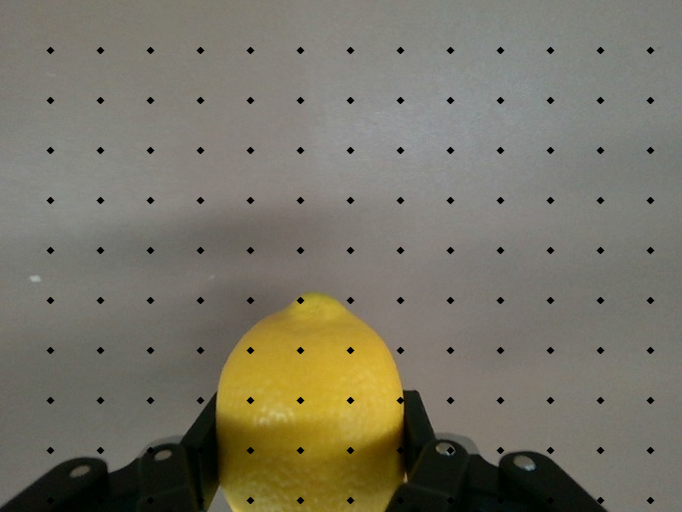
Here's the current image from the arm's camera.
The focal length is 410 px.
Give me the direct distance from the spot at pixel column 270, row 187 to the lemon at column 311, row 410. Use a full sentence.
distance from the spot at pixel column 270, row 187 to the lemon at column 311, row 410 is roughly 179 millimeters

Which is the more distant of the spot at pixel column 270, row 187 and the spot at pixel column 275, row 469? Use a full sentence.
Given the spot at pixel column 270, row 187 and the spot at pixel column 275, row 469, the farther one from the lens is the spot at pixel column 270, row 187.

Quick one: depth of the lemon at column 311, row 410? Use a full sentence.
Measured from the camera, the lemon at column 311, row 410 is 115 millimeters away.

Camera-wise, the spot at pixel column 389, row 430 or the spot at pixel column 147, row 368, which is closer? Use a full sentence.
Between the spot at pixel column 389, row 430 and the spot at pixel column 147, row 368, the lens is nearest to the spot at pixel column 389, row 430.

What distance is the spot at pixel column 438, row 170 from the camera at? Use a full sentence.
From the lens, the spot at pixel column 438, row 170 is about 266 millimeters away.

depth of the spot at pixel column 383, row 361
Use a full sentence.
The spot at pixel column 383, row 361 sits 135 millimeters from the camera.

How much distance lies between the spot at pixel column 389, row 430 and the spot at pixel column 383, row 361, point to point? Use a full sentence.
The distance separating the spot at pixel column 389, row 430 and the spot at pixel column 383, row 361 is roughly 21 millimeters.

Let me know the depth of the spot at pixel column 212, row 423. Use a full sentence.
The camera depth at the spot at pixel column 212, row 423 is 134 millimeters.

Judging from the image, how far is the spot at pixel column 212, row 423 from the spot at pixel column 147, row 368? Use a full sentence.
The distance from the spot at pixel column 212, row 423 to the spot at pixel column 147, row 368 is 185 millimeters.

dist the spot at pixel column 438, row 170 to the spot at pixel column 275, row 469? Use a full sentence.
The distance of the spot at pixel column 438, row 170 from the spot at pixel column 275, row 469 is about 207 millimeters.

